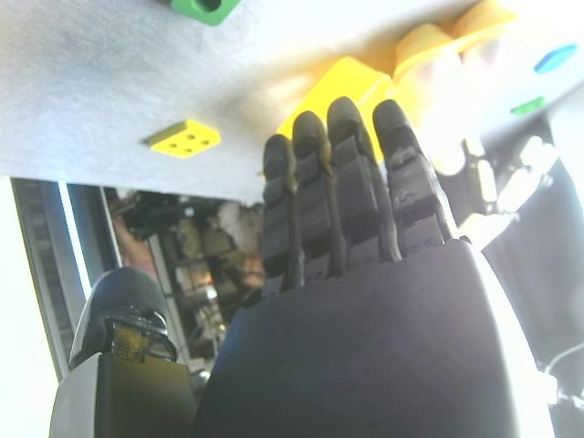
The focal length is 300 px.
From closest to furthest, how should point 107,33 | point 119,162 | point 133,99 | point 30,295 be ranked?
point 107,33
point 133,99
point 119,162
point 30,295

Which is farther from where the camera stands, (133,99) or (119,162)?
(119,162)

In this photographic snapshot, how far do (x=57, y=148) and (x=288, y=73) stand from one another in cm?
17.3

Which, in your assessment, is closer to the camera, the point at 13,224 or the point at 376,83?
the point at 376,83

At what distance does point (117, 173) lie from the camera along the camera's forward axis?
0.911ft

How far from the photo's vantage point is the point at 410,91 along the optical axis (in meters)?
0.21

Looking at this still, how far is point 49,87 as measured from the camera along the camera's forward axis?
15.7cm

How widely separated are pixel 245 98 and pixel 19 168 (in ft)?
0.57

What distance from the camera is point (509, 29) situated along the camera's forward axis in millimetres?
187

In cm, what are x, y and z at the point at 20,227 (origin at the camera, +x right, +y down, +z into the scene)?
(-36.4, -0.7, 36.7)

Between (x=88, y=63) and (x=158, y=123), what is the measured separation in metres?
0.07

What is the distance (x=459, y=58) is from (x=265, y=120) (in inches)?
6.14

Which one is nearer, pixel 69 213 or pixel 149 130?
pixel 149 130

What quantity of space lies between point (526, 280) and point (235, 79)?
0.85 metres

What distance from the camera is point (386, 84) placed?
204 mm

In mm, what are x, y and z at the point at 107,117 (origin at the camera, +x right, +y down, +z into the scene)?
(-135, -77, 197)

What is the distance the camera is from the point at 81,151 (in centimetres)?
22.5

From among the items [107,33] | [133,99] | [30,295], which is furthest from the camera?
[30,295]

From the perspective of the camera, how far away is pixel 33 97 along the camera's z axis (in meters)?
0.16

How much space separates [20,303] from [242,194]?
0.31 metres

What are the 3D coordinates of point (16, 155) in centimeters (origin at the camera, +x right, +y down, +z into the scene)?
(-20.5, -5.4, 20.3)

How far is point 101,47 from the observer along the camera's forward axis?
144 millimetres

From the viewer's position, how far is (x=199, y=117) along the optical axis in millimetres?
231
